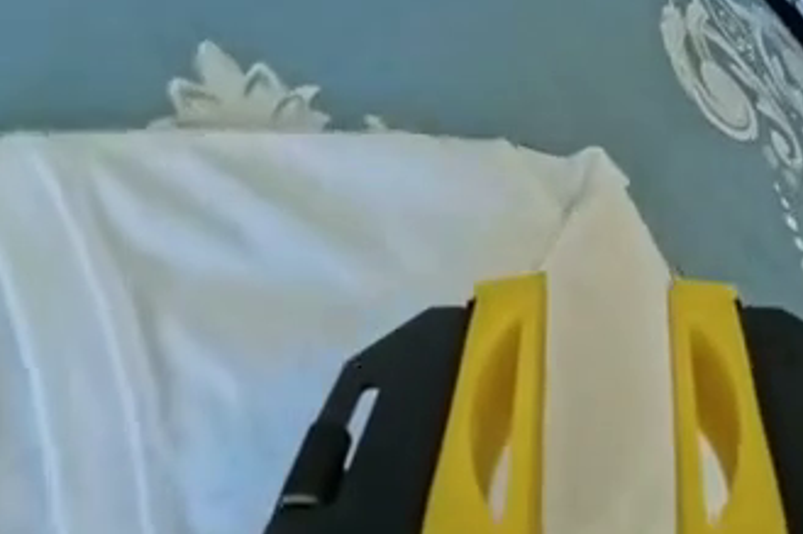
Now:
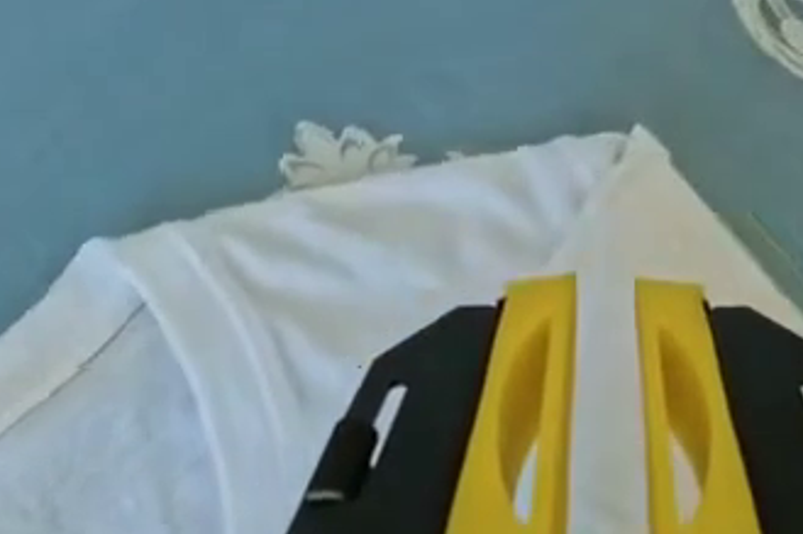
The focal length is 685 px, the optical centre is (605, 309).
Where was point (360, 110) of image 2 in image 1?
[270, 50]
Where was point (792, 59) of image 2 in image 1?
[709, 104]
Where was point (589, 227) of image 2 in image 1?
[512, 239]
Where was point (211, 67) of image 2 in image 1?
out of view
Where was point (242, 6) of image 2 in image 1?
out of view
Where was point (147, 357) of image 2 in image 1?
out of view
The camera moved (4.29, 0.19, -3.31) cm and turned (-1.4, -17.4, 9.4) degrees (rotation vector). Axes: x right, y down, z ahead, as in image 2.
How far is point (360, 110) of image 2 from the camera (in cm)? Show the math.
Same point in image 1: (270, 50)
Lens distortion: too large to triangulate
Estimated depth ≈ 27.6 cm
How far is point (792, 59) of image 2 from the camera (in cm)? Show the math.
Same point in image 1: (709, 104)
Lens distortion: too large to triangulate
Estimated depth ≈ 41.5 cm
